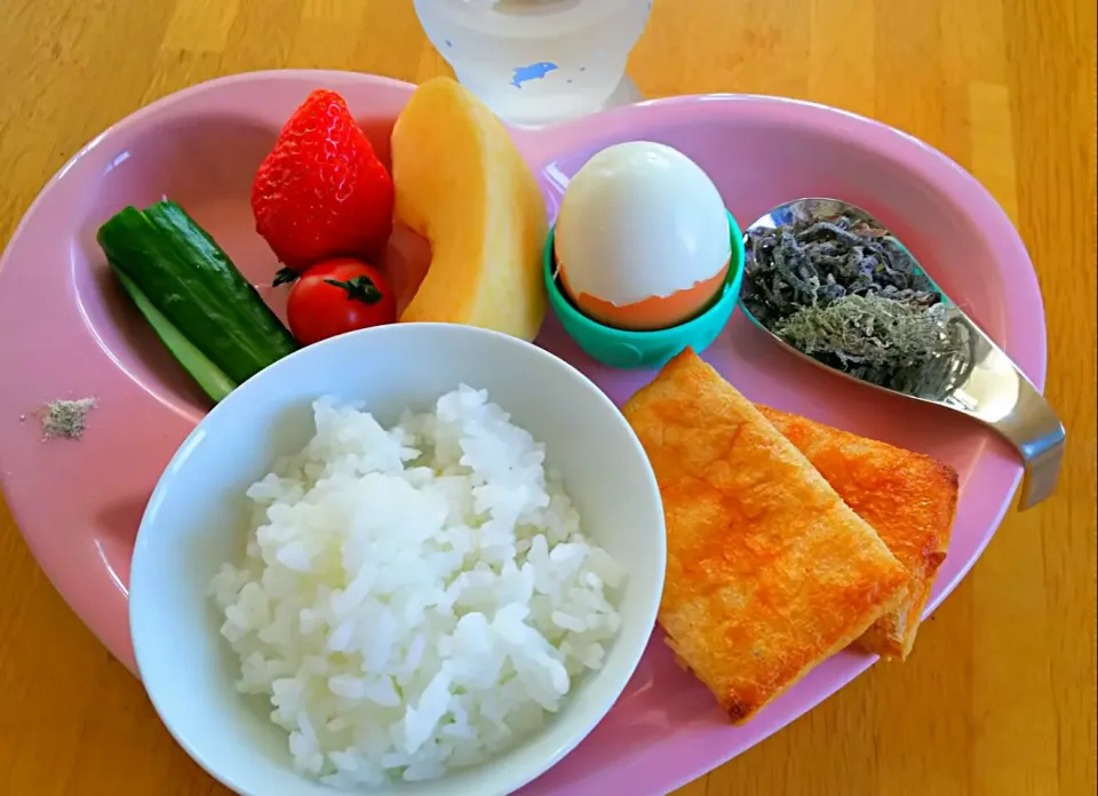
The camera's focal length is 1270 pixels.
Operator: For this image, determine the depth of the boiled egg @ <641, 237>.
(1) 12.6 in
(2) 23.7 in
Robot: (1) 12.6 in
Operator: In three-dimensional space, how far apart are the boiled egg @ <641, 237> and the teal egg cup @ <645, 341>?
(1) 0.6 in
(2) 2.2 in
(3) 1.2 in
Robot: (3) 1.2 in
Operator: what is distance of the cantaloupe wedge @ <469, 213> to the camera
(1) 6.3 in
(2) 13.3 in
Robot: (2) 13.3 in
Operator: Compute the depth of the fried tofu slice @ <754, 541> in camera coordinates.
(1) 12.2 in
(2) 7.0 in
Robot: (1) 12.2 in
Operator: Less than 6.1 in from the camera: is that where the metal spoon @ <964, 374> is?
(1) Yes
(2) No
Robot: (2) No
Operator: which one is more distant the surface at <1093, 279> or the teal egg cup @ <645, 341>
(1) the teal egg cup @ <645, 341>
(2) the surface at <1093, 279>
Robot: (2) the surface at <1093, 279>
